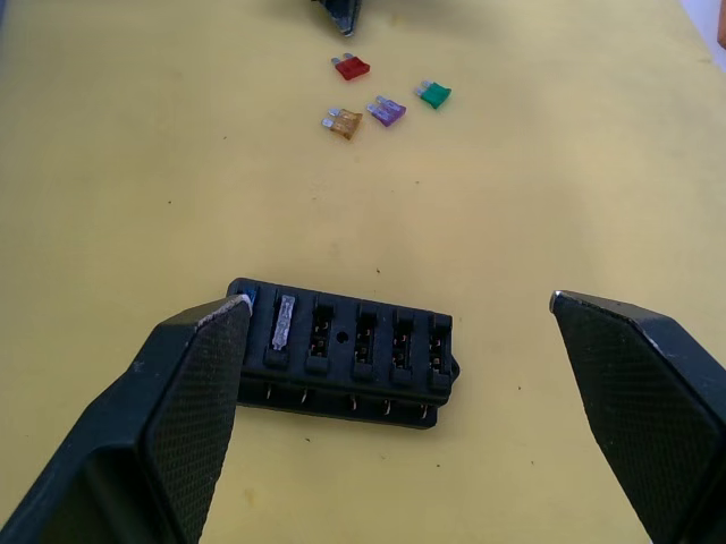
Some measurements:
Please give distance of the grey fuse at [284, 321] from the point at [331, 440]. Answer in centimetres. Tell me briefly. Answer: I'd say 5.5 centimeters.
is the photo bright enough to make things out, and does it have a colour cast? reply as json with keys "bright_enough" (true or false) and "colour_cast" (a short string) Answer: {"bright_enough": true, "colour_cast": "yellowish"}
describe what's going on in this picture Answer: a gripper with two dark textured fingers is held over a yellowish tabletop, with a black fuse box lying between them. farther back on the table there are a few small colourful blade fuses, and the tip of something dark pokes in at the top edge.
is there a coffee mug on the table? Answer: no, there's no mug
